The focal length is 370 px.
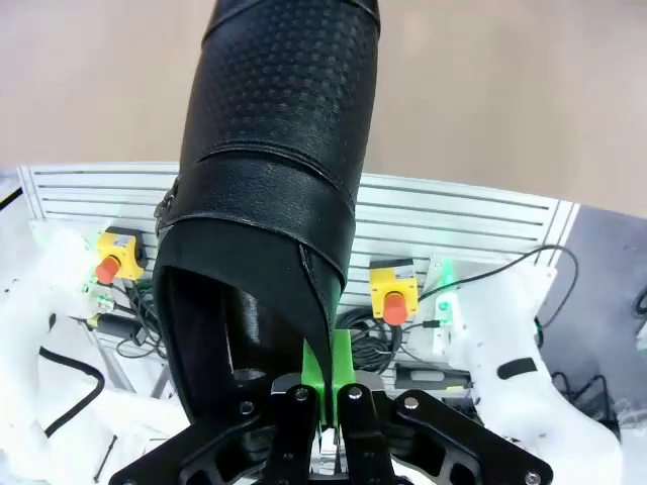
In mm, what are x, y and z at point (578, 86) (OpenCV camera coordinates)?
(254, -162, 280)

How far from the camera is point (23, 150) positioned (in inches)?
14.77

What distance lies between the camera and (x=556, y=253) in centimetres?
55.3

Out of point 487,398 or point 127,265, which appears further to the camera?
point 127,265

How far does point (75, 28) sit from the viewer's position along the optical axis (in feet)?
0.928

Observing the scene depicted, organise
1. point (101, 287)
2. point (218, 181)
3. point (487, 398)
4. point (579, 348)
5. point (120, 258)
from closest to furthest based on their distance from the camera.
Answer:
1. point (218, 181)
2. point (487, 398)
3. point (120, 258)
4. point (101, 287)
5. point (579, 348)

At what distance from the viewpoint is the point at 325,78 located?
11.4 cm

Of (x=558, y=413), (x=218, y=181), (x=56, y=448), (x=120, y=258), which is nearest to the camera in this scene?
(x=218, y=181)

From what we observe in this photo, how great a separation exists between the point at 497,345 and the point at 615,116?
0.341m

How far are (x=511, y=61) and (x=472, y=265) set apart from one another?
37.4cm

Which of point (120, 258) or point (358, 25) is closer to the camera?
point (358, 25)

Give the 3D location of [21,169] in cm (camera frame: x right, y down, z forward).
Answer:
(-62.2, -16.1, 55.7)

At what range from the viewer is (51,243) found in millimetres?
587

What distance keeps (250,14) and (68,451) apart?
1211mm

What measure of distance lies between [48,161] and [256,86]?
44.9 cm

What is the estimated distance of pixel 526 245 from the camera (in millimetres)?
552

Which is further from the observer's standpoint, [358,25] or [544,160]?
[544,160]

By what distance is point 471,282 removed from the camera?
56.7 cm

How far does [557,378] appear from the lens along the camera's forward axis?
1.865m

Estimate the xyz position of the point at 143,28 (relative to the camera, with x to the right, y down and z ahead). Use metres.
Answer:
(-0.181, -0.218, 0.288)

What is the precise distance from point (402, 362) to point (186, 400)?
678mm

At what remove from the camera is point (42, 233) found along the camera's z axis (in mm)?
613

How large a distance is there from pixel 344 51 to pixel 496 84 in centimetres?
25.1
